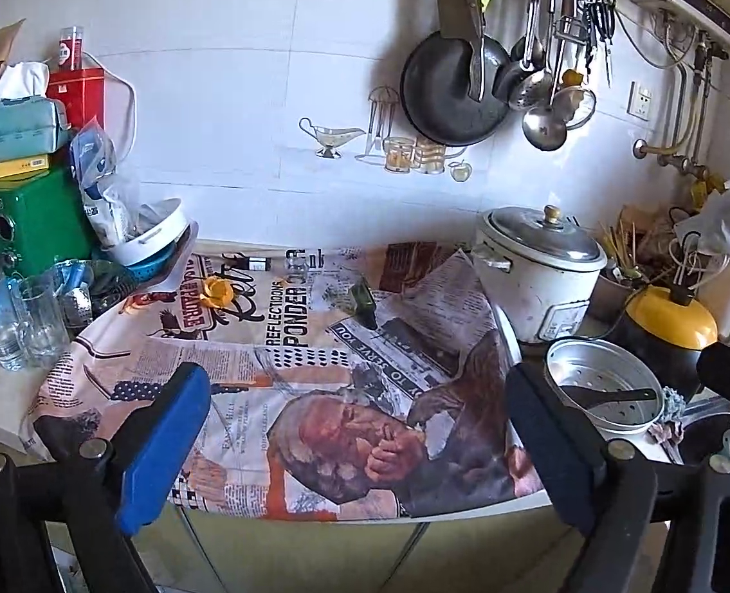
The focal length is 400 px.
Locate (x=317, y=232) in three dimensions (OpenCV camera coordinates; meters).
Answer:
(-0.100, -0.133, 0.820)

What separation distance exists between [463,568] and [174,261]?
2.619 ft

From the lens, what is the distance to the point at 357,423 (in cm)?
50.5

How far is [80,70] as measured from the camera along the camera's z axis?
515 mm

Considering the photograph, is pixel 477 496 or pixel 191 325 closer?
pixel 477 496

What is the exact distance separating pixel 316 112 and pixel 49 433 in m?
0.694

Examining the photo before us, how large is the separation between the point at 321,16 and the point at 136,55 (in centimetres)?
38.3

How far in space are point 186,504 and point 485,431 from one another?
39.4cm

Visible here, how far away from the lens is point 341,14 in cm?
59.3

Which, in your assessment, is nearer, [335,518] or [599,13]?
[335,518]

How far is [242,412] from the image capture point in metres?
0.489

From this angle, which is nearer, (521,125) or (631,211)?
(521,125)

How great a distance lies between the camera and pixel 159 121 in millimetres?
663

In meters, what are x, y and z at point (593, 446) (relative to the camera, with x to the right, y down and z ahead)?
(0.051, 0.034, 0.073)

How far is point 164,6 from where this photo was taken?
21.27 inches

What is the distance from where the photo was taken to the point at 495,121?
26.59 inches

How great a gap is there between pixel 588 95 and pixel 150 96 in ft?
2.884

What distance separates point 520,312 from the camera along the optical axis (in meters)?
0.612

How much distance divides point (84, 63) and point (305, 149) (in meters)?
0.525

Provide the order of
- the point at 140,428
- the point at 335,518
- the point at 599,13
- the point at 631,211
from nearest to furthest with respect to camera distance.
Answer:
the point at 140,428 < the point at 335,518 < the point at 599,13 < the point at 631,211

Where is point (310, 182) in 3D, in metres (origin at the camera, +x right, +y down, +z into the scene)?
(-0.109, -0.225, 0.764)

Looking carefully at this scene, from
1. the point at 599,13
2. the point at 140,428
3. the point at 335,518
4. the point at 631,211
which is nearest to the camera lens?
the point at 140,428

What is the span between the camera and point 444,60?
58.5cm
